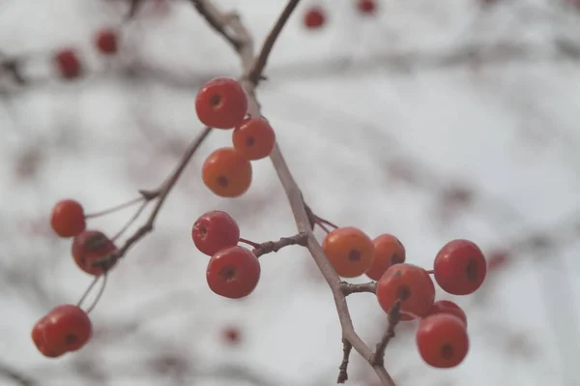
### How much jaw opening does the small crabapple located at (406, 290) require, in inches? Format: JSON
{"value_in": 0.4}

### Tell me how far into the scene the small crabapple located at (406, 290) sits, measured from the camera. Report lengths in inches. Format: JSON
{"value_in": 5.2}

